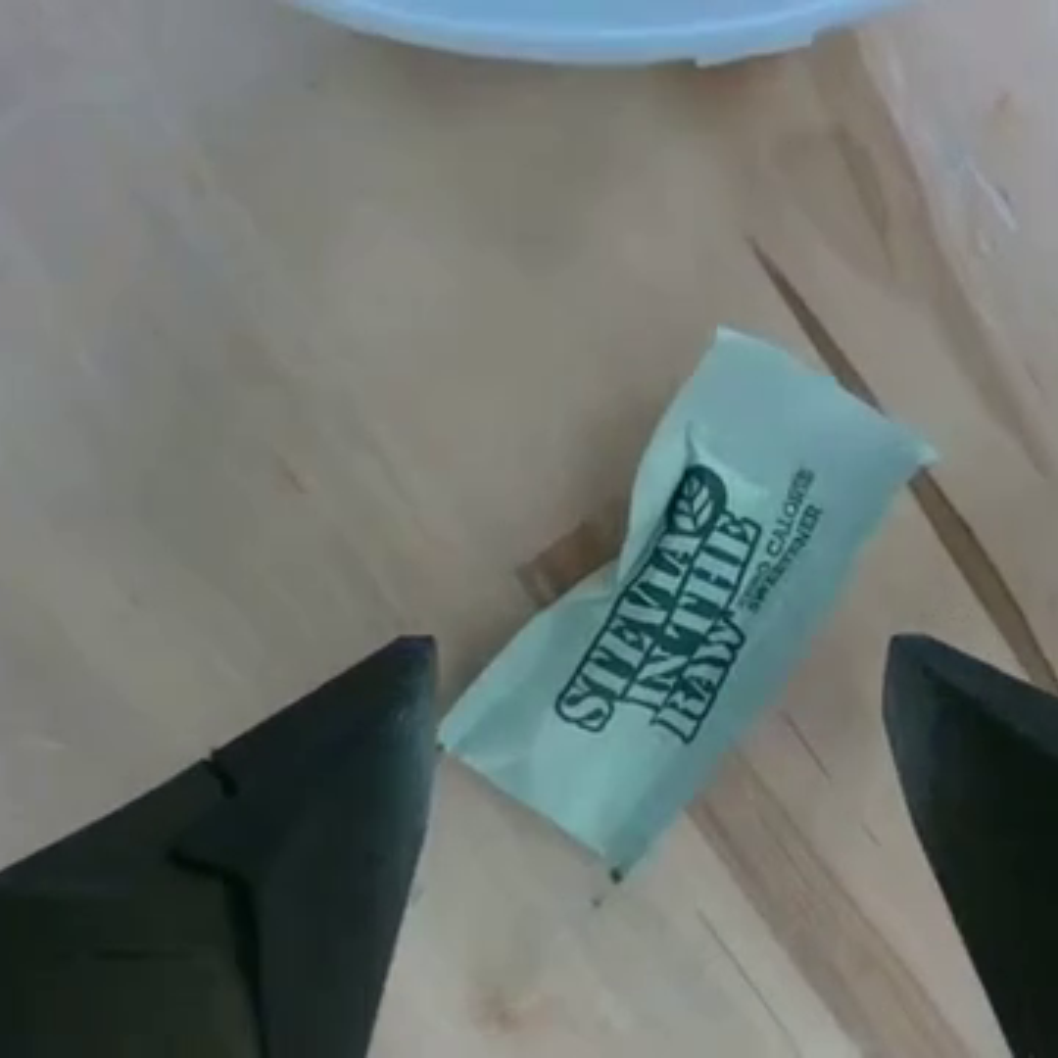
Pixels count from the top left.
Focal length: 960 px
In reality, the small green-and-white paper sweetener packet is 2.4 centimeters wide.
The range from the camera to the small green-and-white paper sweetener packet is 11.1 centimeters.
